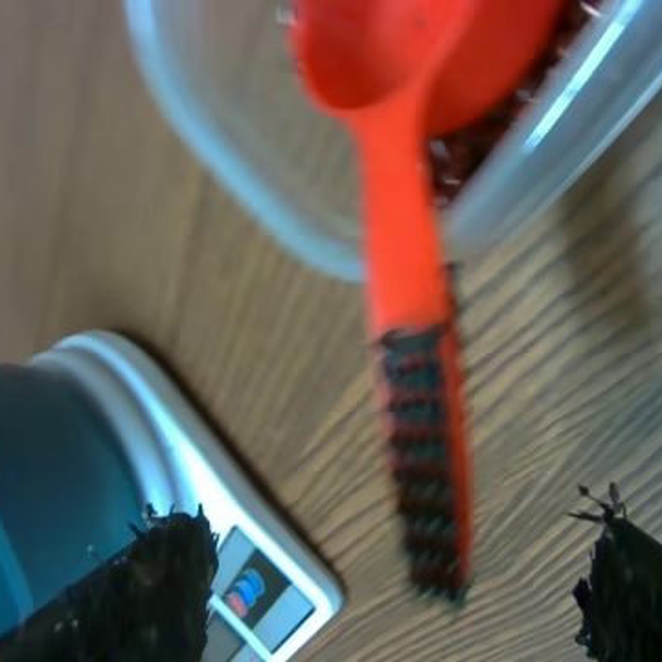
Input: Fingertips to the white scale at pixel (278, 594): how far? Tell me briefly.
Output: Something like 223 mm.
